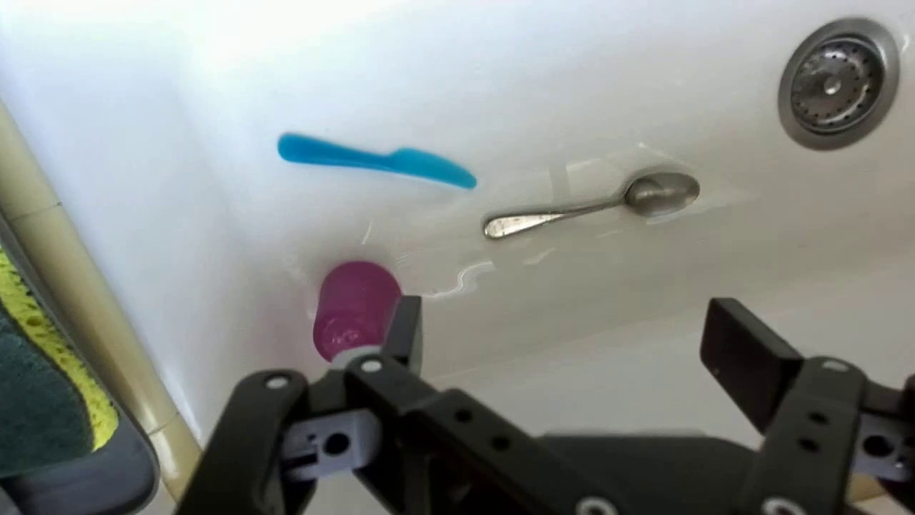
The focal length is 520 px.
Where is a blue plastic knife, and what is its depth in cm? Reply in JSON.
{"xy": [374, 159], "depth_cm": 46.3}
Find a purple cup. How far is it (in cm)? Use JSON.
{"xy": [358, 304], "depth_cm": 43.2}
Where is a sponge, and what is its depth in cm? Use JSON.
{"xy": [50, 387], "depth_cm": 24.8}
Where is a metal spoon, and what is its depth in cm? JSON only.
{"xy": [661, 194], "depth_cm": 49.1}
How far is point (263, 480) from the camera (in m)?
0.082
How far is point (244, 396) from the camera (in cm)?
10.3
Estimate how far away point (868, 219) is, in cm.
51.0
